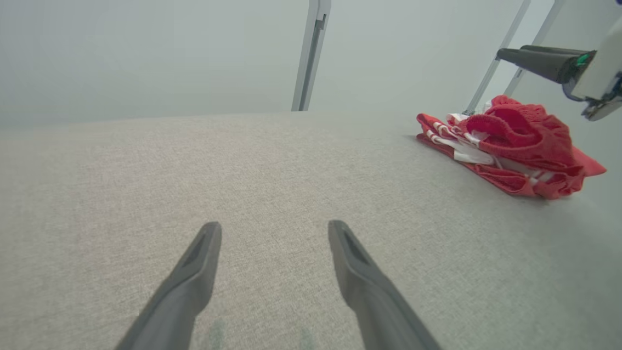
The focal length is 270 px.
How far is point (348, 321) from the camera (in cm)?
15.4
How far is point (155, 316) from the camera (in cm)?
6.6
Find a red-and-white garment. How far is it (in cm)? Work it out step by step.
Pixel: (520, 137)
Endpoints: (488, 181), (534, 104)
Apparent size = √((534 − 488)² + (181 − 104)²) = 90 px
True size ≈ 10.8 cm
Depth = focal length × true size ÷ apparent size = 270 × 10.8 ÷ 90 = 32.4 cm
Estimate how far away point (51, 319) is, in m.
0.13
